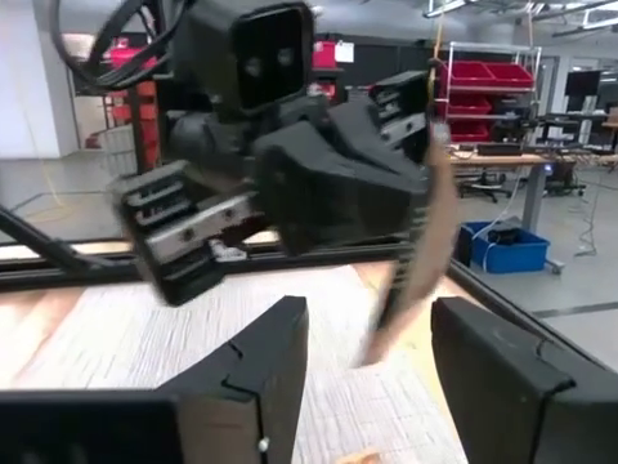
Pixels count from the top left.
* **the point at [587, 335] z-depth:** 1.92 m.
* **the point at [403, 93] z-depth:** 0.23 m.
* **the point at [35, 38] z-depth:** 4.43 m.
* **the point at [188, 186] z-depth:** 0.18 m.
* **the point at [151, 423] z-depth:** 0.04 m.
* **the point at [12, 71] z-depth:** 4.50 m.
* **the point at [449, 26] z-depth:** 4.65 m.
